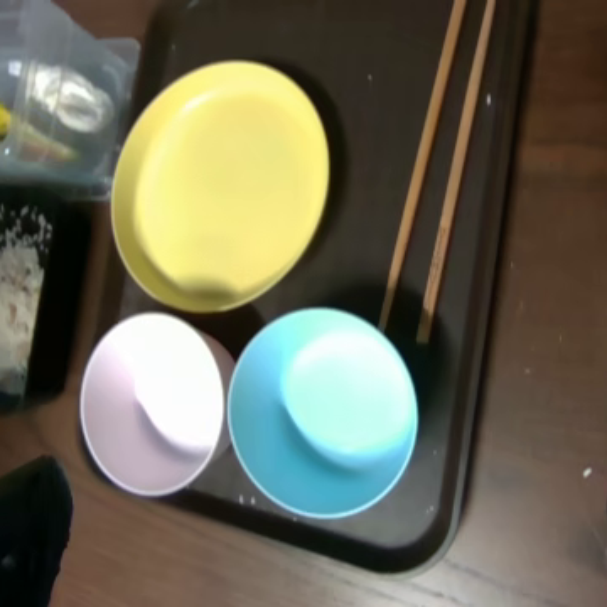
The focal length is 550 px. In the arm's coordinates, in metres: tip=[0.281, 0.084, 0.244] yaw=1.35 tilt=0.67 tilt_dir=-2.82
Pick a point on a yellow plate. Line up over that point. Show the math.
Yellow plate: pixel (223, 169)
Spot straight below the gripper: (490, 413)
Gap right in the image: about -0.188 m
Gap up in the image: about 0.175 m
Image right, in the arm's axes = (cos(yaw), sin(yaw)) = (cos(1.35), sin(1.35)) = (0.219, 0.976)
Image up, in the arm's axes = (-sin(yaw), cos(yaw)) = (-0.976, 0.219)
Move = gap right * image right + gap up * image up = -0.188 * (0.219, 0.976) + 0.175 * (-0.976, 0.219) = (-0.212, -0.145) m
Target = tip + move = (0.281, 0.084) + (-0.212, -0.145) = (0.069, -0.061) m
Distance to move = sqrt((-0.212)^2 + (-0.145)^2) = 0.257 m
Lined up already (within 0.02 m)? 0.257 >= 0.02, so no
